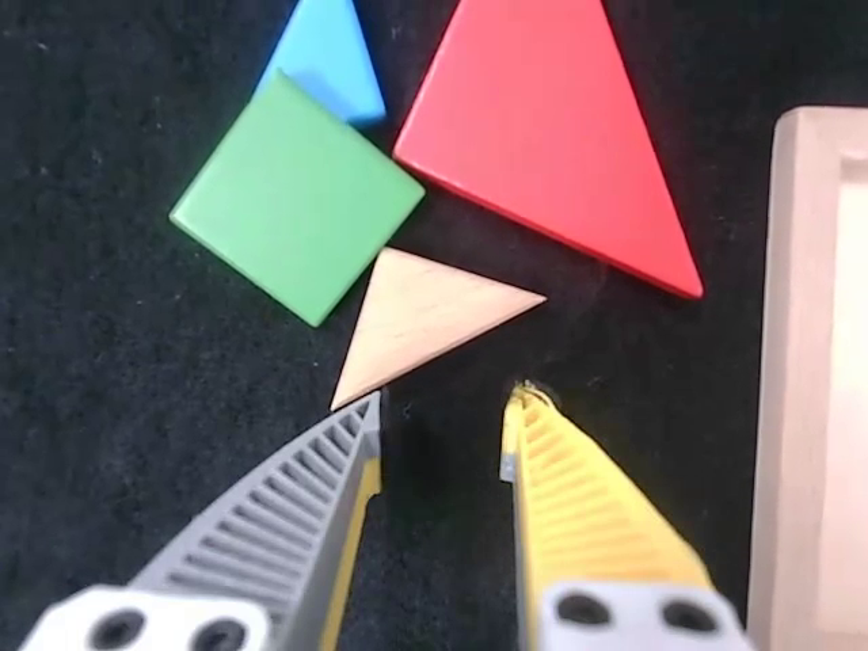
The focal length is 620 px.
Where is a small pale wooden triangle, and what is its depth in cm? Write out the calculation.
Position in the image: (427, 319)
Edges: (384, 248), (439, 354)
Span in pixels = sqrt((439 - 384)^2 + (354 - 248)^2) = 119 px
True span: about 2.4 cm
Depth = focal length * true span / span in pixels = 620 * 2.4 / 119 = 12.5 cm
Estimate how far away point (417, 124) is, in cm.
12.2
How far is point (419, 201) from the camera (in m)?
0.131
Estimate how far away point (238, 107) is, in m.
0.130
